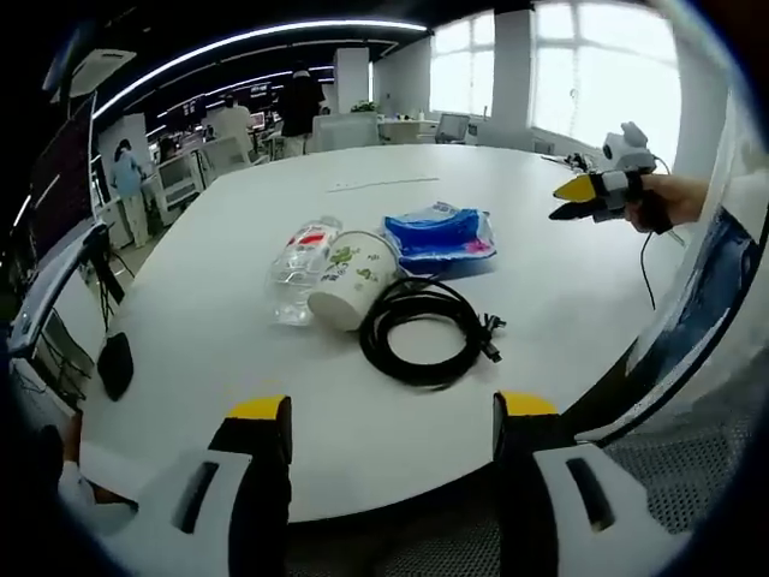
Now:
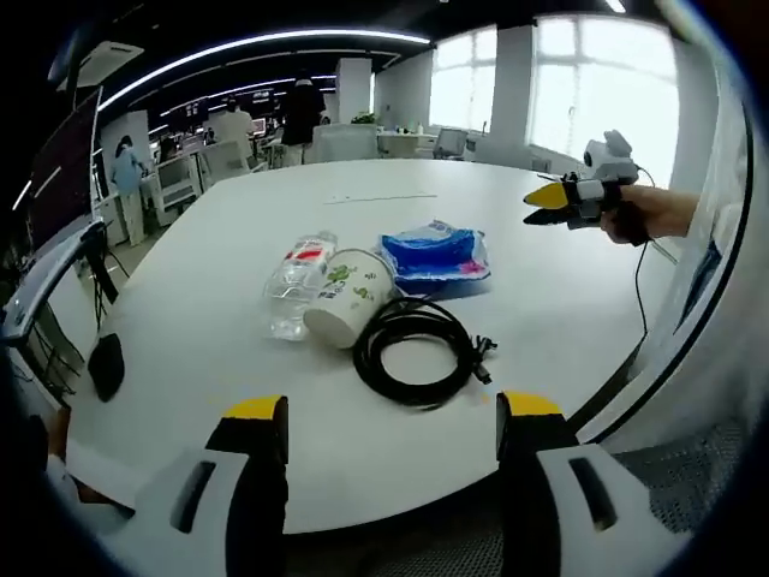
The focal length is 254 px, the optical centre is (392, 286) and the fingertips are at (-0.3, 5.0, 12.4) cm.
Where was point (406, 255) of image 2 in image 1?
[409, 235]
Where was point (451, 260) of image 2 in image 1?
[455, 239]
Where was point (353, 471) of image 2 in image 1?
[359, 457]
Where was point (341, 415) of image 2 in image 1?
[348, 399]
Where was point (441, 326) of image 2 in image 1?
[448, 305]
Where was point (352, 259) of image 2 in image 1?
[355, 240]
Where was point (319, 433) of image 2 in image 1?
[325, 419]
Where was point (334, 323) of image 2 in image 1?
[339, 306]
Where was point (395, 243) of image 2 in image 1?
[398, 224]
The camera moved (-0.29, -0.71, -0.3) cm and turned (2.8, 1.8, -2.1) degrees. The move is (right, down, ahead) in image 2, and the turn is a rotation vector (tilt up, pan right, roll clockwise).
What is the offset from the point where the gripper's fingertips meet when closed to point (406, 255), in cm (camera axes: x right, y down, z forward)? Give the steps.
Match in image 1: (409, 235)
Lens distortion: small
Without the rotation = (409, 235) rotated by (-2.8, -1.8, 2.1) degrees = (403, 248)
Parallax in y = 248 - 255 = -7 px, too small to triangulate
Estimated depth ≈ 31.1 cm
Right of the camera = (x - centre x) × depth / focal length = (406 - 392) × 31.1 / 254 = 1.7 cm
Down from the camera = (y - centre y) × depth / focal length = (255 - 286) × 31.1 / 254 = -3.8 cm
Offset = (right, down, depth) - fingertips = (1.7, -3.8, 31.1) - (-0.3, 5.0, 12.4) = (2.0, -8.8, 18.7) cm
Is that point where the fingertips would close? no
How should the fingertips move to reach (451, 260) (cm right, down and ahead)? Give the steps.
Match in image 1: (455, 239)
Lens distortion: small
Without the rotation = (455, 239) rotated by (-2.8, -1.8, 2.1) degrees = (448, 254)
Parallax in y = 254 - 260 = -6 px, too small to triangulate
Estimated depth ≈ 32.8 cm
Right of the camera = (x - centre x) × depth / focal length = (451 - 392) × 32.8 / 254 = 7.6 cm
Down from the camera = (y - centre y) × depth / focal length = (260 - 286) × 32.8 / 254 = -3.4 cm
Offset = (right, down, depth) - fingertips = (7.6, -3.4, 32.8) - (-0.3, 5.0, 12.4) = (7.9, -8.4, 20.4) cm
Is that point where the fingertips would close? no
